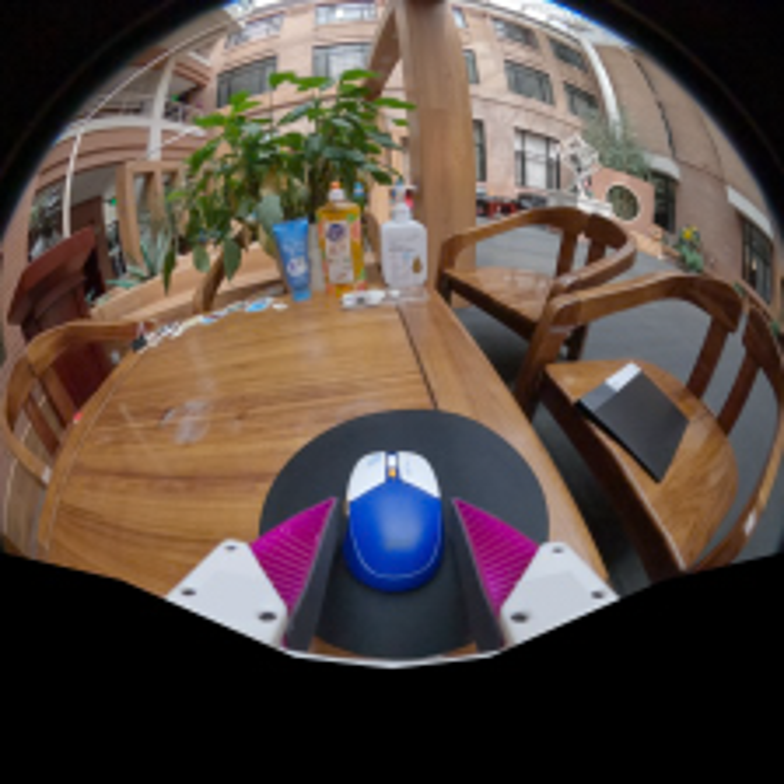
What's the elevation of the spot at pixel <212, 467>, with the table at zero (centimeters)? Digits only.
0.0
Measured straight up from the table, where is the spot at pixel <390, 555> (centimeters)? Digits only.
3.2
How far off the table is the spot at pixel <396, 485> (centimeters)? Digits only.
3.6
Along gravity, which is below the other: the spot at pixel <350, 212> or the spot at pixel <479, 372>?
spot at pixel <479, 372>
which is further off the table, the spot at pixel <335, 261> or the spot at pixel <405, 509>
spot at pixel <335, 261>
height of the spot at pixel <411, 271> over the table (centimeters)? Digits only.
3.3
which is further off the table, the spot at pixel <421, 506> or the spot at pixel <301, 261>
spot at pixel <301, 261>
